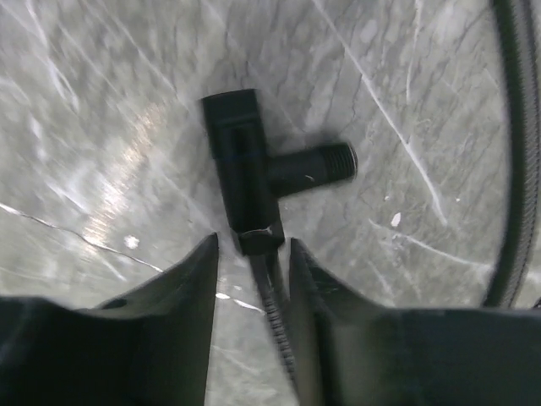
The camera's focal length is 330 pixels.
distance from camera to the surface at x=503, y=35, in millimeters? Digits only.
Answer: 160
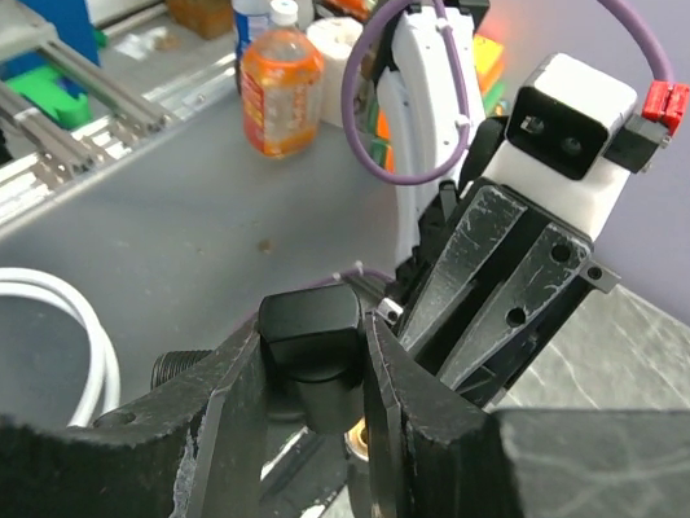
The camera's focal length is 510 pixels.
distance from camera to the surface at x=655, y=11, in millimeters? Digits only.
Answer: 510
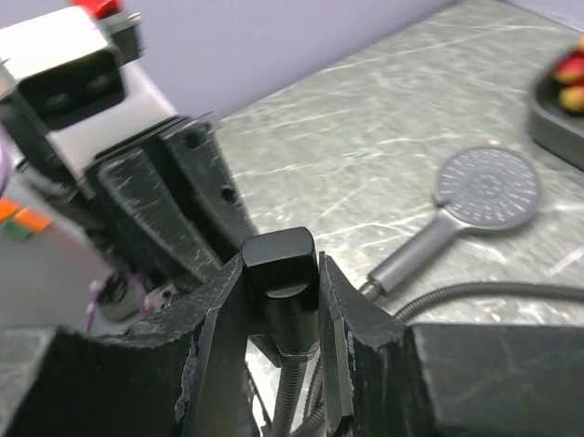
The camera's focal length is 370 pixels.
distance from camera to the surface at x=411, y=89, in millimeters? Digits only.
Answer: 606
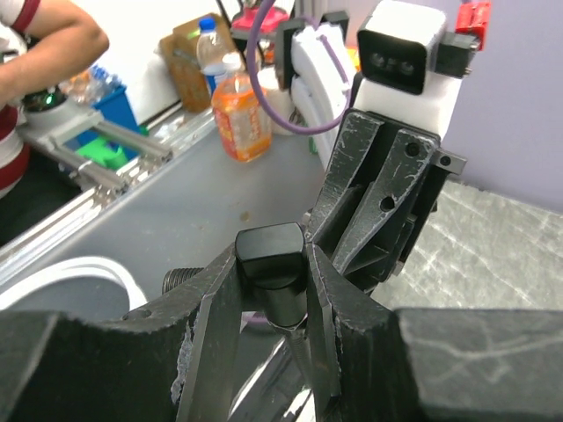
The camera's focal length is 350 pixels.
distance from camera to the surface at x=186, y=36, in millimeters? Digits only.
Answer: 2180
